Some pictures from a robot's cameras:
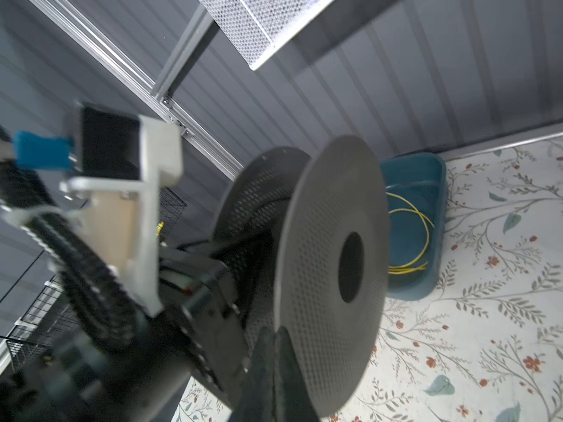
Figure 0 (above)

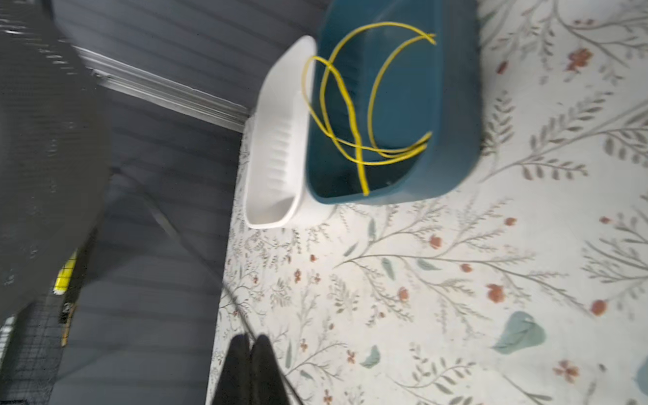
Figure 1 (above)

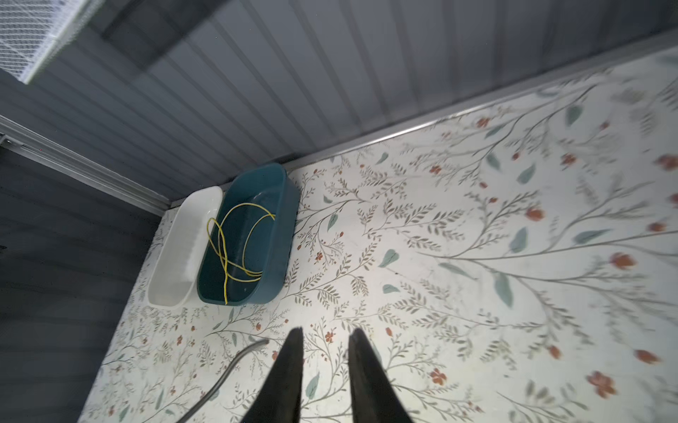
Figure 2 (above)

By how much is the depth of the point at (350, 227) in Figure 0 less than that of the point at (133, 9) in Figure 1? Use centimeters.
29.5
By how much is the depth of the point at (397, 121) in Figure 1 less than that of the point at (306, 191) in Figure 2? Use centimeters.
11.5
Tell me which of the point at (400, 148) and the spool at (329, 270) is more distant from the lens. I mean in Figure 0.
point at (400, 148)
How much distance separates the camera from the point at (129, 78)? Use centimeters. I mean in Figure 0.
62.2
